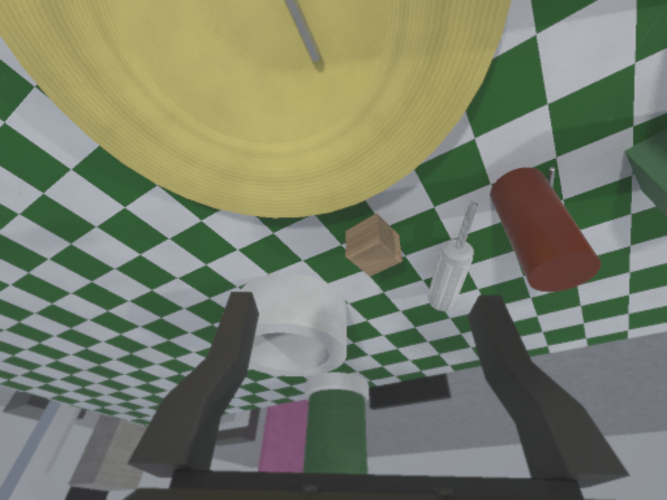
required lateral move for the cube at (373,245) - right
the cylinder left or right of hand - right
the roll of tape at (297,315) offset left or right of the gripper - 4.2 cm to the left
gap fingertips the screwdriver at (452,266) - 12.4 cm
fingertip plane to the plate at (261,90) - 9.4 cm
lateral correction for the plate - left
